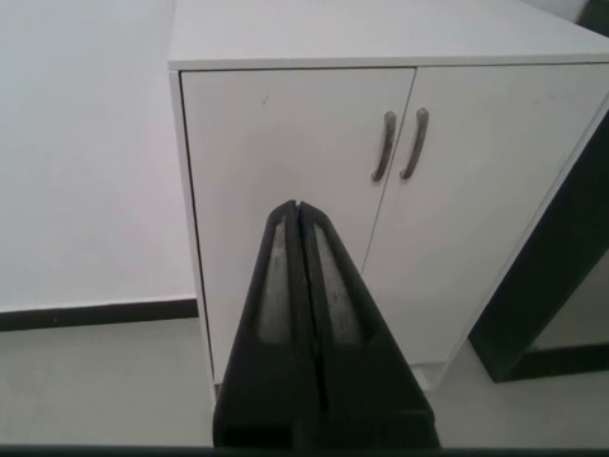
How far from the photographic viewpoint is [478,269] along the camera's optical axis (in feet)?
2.278

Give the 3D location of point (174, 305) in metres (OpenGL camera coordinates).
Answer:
(-0.321, -0.188, -0.993)

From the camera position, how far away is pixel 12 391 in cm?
85.4

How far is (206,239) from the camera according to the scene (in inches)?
20.47

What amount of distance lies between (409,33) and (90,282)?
0.813 meters

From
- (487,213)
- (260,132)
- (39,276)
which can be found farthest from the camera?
(39,276)

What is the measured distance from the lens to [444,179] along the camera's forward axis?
1.800 ft

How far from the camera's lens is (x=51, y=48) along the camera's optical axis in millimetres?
588

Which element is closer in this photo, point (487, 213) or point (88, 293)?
point (487, 213)

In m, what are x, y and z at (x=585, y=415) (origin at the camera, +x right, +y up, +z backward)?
(0.639, -0.429, -1.004)

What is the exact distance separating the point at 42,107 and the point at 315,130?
48.2 cm

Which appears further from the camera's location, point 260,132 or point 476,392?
point 476,392

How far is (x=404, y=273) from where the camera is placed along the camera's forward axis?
66.2 cm

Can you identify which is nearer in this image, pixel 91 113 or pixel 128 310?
pixel 91 113

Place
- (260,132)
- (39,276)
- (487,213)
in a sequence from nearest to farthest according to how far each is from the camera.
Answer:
(260,132) → (487,213) → (39,276)

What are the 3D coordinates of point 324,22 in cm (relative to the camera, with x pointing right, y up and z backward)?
(2.1, 23.4, -47.5)

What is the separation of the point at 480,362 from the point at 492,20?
0.791 m

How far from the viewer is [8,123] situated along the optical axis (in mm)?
641

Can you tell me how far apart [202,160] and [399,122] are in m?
0.223

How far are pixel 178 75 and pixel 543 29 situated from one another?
449 mm

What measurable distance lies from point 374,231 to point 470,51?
9.67 inches

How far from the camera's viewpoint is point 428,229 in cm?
60.5

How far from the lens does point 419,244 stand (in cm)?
62.2
